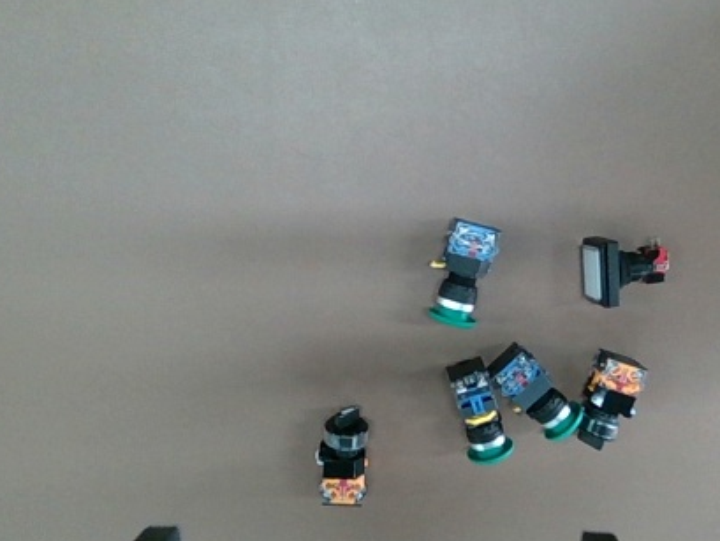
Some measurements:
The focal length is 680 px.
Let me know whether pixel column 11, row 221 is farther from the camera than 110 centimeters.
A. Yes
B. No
B
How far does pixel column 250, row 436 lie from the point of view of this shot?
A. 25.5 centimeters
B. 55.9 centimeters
B
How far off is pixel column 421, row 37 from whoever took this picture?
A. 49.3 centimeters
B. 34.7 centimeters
A
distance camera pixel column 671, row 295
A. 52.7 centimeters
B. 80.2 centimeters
A
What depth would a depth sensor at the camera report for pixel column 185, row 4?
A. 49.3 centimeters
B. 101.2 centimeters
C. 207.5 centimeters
A
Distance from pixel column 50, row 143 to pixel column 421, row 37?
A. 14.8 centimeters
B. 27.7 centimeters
B
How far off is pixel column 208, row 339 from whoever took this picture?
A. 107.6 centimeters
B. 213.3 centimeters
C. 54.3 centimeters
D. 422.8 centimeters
C
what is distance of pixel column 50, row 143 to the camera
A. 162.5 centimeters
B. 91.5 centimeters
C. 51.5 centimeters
C
